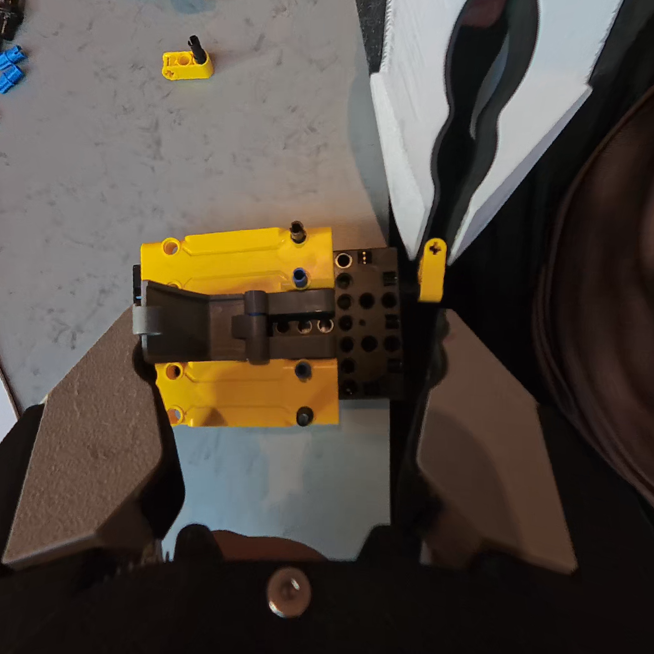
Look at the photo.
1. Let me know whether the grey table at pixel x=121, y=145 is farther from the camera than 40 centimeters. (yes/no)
no
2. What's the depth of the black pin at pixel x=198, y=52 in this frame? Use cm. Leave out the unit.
16.1
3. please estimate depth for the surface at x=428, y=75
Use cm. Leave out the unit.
11.7
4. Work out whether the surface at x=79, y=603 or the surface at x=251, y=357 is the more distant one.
surface at x=251, y=357
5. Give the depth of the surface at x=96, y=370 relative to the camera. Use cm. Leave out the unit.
8.9
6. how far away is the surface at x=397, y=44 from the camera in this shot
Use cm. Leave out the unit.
11.4
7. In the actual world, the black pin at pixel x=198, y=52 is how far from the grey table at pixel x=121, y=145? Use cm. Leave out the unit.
5.5
